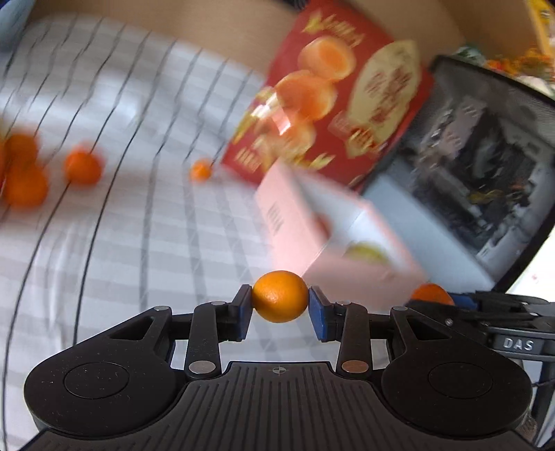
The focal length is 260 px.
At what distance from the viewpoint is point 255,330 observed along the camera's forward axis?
0.196 metres

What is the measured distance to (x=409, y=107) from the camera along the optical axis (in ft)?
1.289

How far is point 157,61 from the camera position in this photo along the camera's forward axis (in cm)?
32.0

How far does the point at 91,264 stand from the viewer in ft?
0.511

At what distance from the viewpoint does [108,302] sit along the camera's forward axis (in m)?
0.143

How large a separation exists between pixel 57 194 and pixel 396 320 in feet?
0.905

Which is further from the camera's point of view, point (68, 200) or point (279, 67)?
point (279, 67)

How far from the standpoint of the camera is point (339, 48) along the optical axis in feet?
1.042

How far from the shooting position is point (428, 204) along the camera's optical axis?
45.5cm

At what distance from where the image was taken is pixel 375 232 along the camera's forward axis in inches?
16.58

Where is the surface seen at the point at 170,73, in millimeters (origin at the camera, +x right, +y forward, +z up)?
(-174, 341, 254)

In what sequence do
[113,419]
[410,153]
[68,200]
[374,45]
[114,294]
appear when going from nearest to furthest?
[113,419] → [114,294] → [68,200] → [374,45] → [410,153]

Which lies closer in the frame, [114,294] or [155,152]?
[114,294]

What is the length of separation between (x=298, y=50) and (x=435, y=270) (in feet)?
1.295

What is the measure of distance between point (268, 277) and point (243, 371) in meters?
0.086

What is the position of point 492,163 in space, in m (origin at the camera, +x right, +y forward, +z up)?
(0.418, 0.364, 0.127)

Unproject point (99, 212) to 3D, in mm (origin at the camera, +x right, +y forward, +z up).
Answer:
(-163, 197, 15)

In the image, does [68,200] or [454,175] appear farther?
[454,175]

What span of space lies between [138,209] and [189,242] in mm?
63

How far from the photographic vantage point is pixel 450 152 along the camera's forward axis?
0.362 meters

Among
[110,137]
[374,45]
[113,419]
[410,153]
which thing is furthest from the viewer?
[410,153]

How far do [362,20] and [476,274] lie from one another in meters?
0.429

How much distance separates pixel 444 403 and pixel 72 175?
0.994 feet
